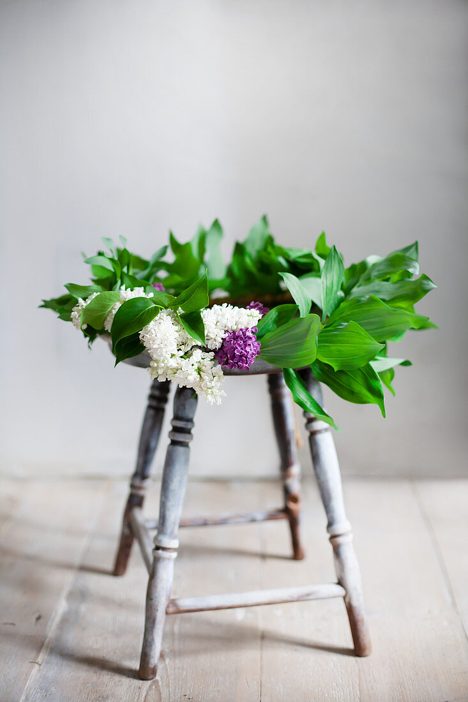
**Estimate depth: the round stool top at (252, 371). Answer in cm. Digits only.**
107.7

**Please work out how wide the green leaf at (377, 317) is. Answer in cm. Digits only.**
4.9

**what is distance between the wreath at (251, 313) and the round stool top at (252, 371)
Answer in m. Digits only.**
0.074

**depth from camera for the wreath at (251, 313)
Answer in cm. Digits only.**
105.2

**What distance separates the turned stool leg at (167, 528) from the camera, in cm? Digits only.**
112.9

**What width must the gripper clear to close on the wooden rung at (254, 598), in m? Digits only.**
0.018

